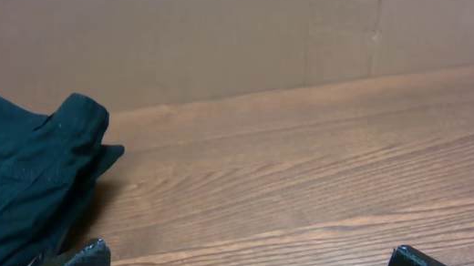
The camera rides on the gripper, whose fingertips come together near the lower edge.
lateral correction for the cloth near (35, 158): left
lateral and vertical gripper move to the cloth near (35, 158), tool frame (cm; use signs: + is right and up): -19.1, -4.7
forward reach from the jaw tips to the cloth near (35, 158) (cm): 15.9
